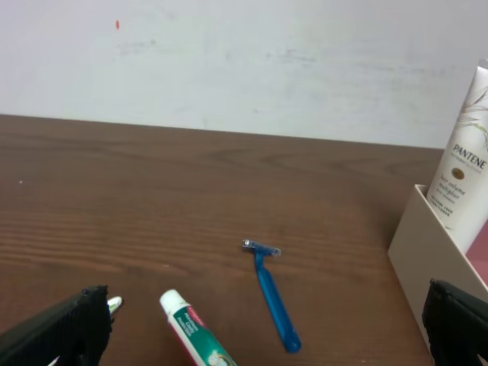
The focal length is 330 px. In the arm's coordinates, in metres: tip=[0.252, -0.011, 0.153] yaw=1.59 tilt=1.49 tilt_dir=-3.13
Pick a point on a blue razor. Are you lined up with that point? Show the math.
Blue razor: pixel (263, 250)
Spot straight below the gripper: below the image
Error right in the image ≈ 0.024 m
Error up in the image ≈ 0.201 m
Image right, in the arm's axes = (cos(yaw), sin(yaw)) = (cos(1.59), sin(1.59)) = (-0.019, 1.000)
Image up, in the arm's axes = (-sin(yaw), cos(yaw)) = (-1.000, -0.019)
Move = error right × image right + error up × image up = 0.024 × (-0.019, 1.000) + 0.201 × (-1.000, -0.019) = (-0.201, 0.020) m
New position = tip + move = (0.252, -0.011) + (-0.201, 0.020) = (0.051, 0.009) m
Length of the move = √((-0.201)² + 0.020²) = 0.202 m
Lined up (within 0.02 m)? 0.202 ≥ 0.02, so no
